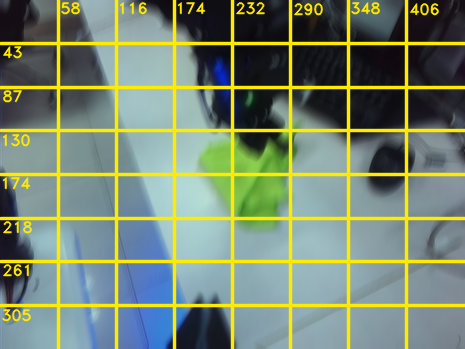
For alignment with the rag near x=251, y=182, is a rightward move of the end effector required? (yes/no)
yes
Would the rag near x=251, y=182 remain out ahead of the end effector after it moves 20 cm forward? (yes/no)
yes
